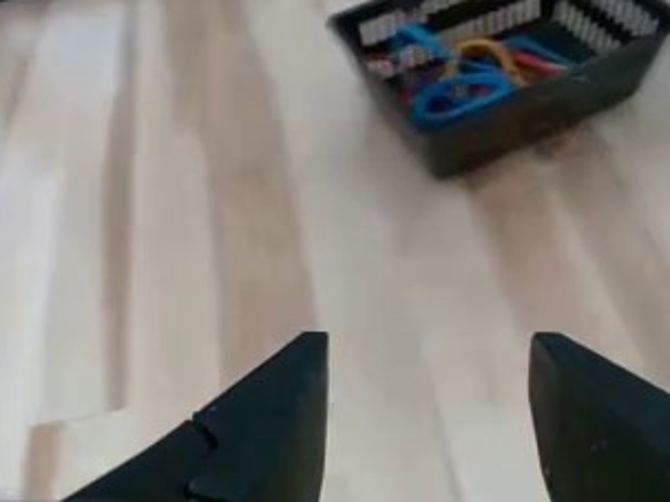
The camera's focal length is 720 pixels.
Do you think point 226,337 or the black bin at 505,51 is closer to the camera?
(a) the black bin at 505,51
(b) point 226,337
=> b
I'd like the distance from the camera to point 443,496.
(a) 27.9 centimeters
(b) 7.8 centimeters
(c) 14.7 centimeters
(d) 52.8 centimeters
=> a
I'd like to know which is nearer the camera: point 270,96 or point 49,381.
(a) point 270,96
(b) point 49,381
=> b
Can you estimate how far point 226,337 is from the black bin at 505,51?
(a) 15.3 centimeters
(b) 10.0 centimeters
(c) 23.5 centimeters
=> c
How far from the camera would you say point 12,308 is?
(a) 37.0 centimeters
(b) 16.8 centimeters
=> a
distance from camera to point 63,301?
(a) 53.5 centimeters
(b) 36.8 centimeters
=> b
